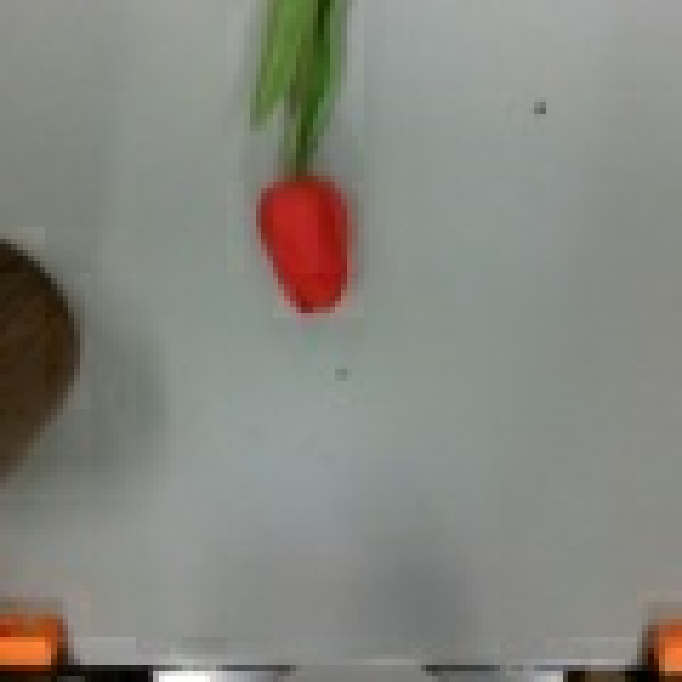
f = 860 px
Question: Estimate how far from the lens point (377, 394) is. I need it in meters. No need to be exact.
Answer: 0.34 m

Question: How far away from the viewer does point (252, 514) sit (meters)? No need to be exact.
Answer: 0.36 m

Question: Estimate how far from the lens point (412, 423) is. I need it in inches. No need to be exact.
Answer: 14 in

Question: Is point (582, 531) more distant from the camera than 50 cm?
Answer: no

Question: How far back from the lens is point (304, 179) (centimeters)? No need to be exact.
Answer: 30 cm

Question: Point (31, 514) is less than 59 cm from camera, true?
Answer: yes

